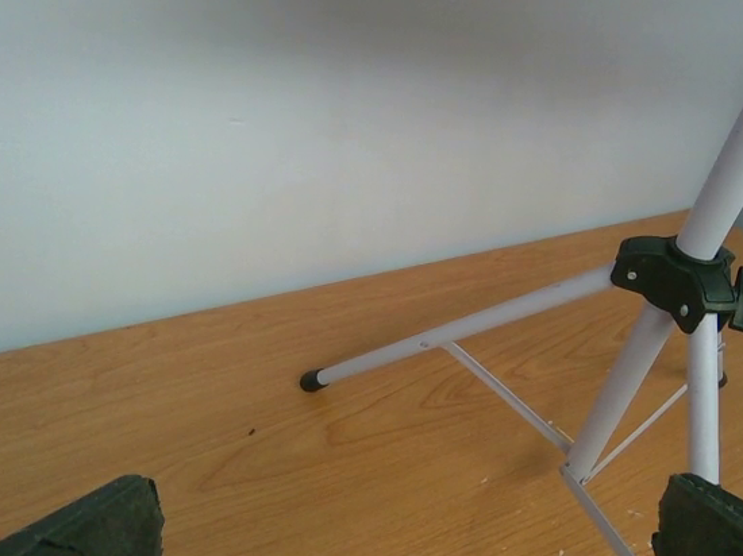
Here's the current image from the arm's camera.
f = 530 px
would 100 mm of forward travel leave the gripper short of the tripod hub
yes
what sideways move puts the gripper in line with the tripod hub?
right by 130 mm
